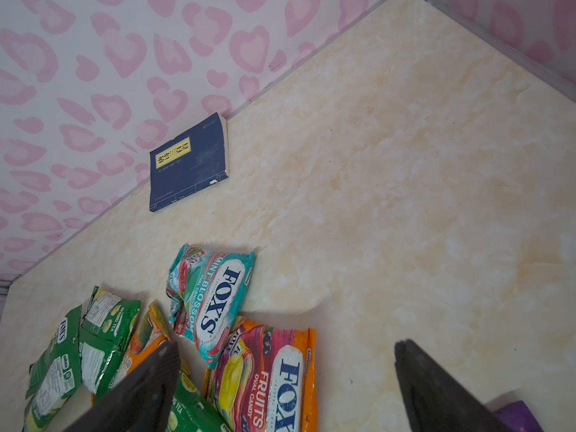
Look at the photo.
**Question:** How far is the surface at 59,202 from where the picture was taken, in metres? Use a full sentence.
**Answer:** From the lens, the surface at 59,202 is about 0.537m away.

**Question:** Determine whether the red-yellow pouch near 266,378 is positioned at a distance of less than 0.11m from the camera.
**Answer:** no

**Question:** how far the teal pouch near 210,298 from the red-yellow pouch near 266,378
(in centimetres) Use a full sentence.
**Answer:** Measured in 3D, the distance from the teal pouch near 210,298 to the red-yellow pouch near 266,378 is 10.9cm.

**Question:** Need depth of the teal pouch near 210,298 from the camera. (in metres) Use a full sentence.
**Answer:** Seen from the camera, the teal pouch near 210,298 lies at a depth of 0.299m.

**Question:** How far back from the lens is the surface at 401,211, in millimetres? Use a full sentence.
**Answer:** In this image, the depth of the surface at 401,211 is roughly 281mm.

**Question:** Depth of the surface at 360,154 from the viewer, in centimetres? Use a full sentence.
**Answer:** From the viewpoint of this photo, the surface at 360,154 is 32.9cm away.

